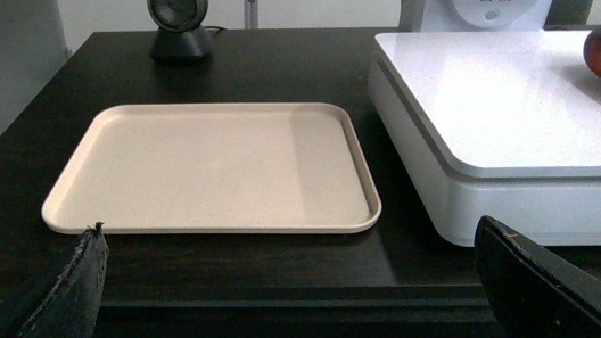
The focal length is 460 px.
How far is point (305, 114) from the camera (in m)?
0.573
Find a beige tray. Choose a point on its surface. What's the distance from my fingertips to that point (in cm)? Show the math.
Where the fingertips would meet: pixel (287, 232), depth: about 10.0 cm
Beige tray: pixel (154, 167), depth: about 48.9 cm
Forward = object depth - fingertip depth = 48.9 - 10.0 = 38.9 cm
Right of the fingertips: about -10.9 cm
Down from the fingertips: about 1.9 cm
Total distance = sqrt(forward^2 + right^2 + down^2) = sqrt(38.9^2 + (-10.9)^2 + 1.9^2) = 40.4 cm
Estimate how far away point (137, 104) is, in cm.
59.4
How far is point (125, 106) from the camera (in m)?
0.590
